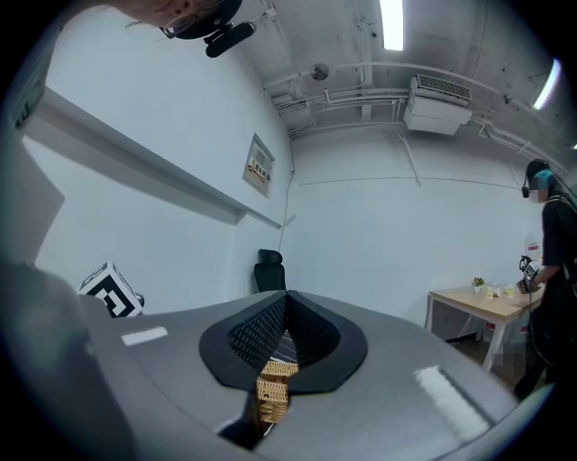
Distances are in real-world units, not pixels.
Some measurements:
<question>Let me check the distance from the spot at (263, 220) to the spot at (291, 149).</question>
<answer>~1.36 meters</answer>
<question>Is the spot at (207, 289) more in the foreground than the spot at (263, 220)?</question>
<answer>yes</answer>
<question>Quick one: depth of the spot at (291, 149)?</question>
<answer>~2.04 meters</answer>
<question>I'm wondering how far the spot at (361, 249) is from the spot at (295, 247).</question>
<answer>~0.78 meters</answer>
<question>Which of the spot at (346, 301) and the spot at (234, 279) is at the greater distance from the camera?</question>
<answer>the spot at (346, 301)</answer>
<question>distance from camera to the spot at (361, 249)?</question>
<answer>~1.38 meters</answer>
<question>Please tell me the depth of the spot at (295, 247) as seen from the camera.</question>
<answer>~1.68 meters</answer>
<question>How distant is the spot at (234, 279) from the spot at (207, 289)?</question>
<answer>~0.23 meters</answer>
